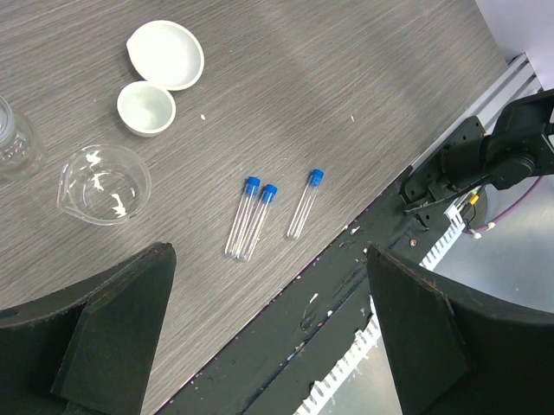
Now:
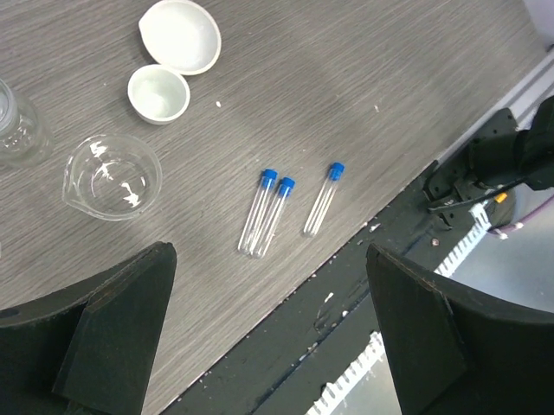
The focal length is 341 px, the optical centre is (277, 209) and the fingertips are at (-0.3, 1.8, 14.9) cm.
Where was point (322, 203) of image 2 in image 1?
[304, 207]
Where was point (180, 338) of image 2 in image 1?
[171, 340]
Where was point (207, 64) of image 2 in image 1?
[191, 80]
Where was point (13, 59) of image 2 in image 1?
[7, 78]
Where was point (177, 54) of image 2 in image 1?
[163, 71]
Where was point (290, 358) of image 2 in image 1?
[278, 358]
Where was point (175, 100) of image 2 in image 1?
[162, 114]
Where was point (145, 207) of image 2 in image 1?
[135, 214]
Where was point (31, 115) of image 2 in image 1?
[26, 130]
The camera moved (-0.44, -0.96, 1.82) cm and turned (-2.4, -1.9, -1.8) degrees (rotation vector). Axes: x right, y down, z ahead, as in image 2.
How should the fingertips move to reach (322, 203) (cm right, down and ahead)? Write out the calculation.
Same point in image 1: (304, 207)
Lens distortion: small
Without the rotation = (304, 207) rotated by (2.4, 1.9, 1.8) degrees = (316, 194)
Shift in y = 194 - 203 = -9 px, too small to triangulate
Depth ≈ 35.7 cm
Right of the camera = (x - centre x) · depth / focal length = (322 - 277) · 35.7 / 341 = 4.7 cm
Down from the camera = (y - centre y) · depth / focal length = (203 - 209) · 35.7 / 341 = -0.6 cm
From the fingertips = (right, down, depth) - fingertips = (4.7, -0.6, 35.7) - (-0.3, 1.8, 14.9) = (5.0, -2.4, 20.8) cm
Between the fingers? no
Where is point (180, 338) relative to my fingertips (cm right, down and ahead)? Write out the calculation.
Same point in image 1: (171, 340)
Lens distortion: small
Without the rotation = (171, 340) rotated by (2.4, 1.9, 1.8) degrees = (181, 320)
Shift in y = 320 - 338 = -18 px
Pixels from centre = 320 - 209 = 111 px
Depth = (focal length · move down - pixels from centre · move ahead) / shift = (341 · (-0.96) - 111 · 1.82) / (-18) = (-327.36 - 202.02) / (-18) = -529.38 / (-18) = 29.4 cm
Right of the camera ≈ -8.5 cm
Down from the camera ≈ 11.2 cm
From the fingertips = (right, down, depth) - fingertips = (-8.5, 11.2, 29.4) - (-0.3, 1.8, 14.9) = (-8.2, 9.4, 14.5) cm
Between the fingers? no
